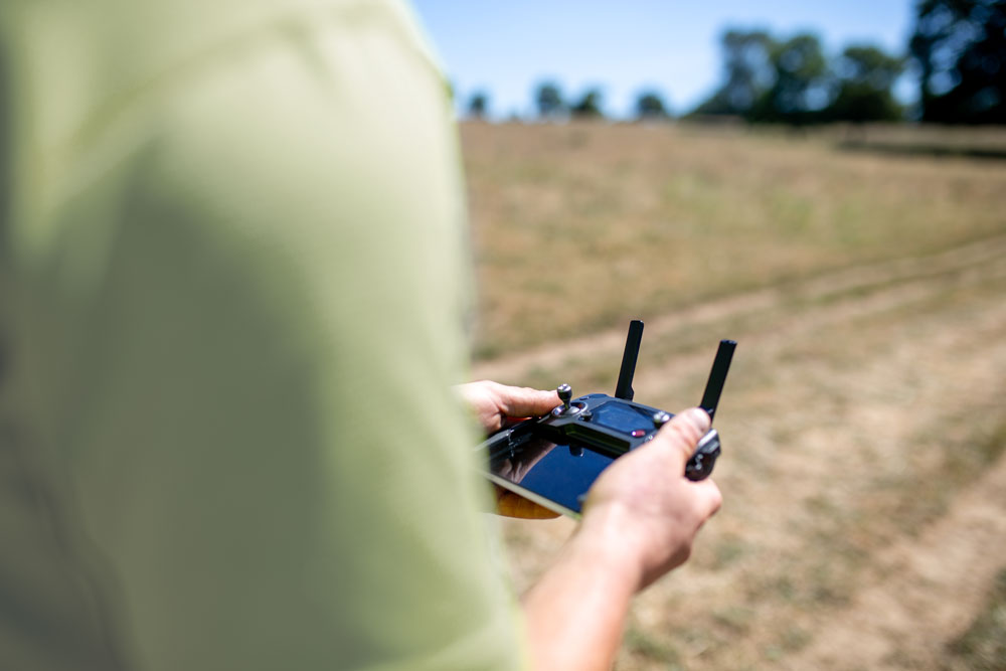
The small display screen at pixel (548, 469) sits 26.2 inches from the camera.
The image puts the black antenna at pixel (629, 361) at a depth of 30.9 inches.
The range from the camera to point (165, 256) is 13.4 inches.
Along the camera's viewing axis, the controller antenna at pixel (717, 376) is 27.6 inches out.
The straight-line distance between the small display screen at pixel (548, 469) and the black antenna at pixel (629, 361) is 6.4 inches.
